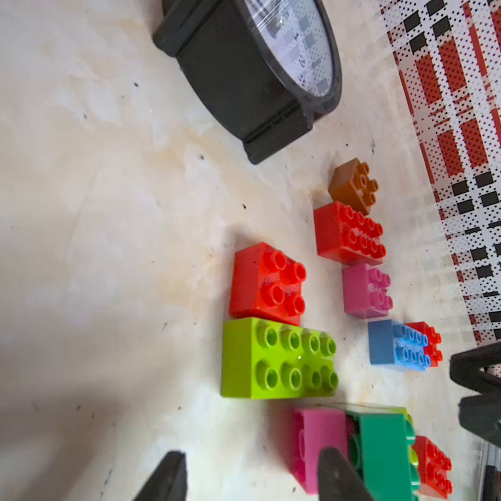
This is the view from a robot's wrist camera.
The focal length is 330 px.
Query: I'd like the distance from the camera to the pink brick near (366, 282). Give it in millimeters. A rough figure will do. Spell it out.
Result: Two hundred twenty-nine millimetres.
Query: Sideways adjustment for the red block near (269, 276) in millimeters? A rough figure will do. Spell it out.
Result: Nine millimetres right.
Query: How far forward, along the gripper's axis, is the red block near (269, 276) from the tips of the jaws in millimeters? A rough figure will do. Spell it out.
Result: Seventy-seven millimetres.
